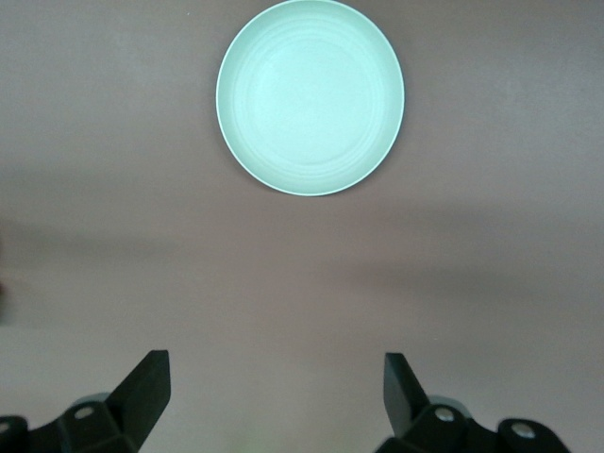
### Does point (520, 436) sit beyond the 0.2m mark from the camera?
no

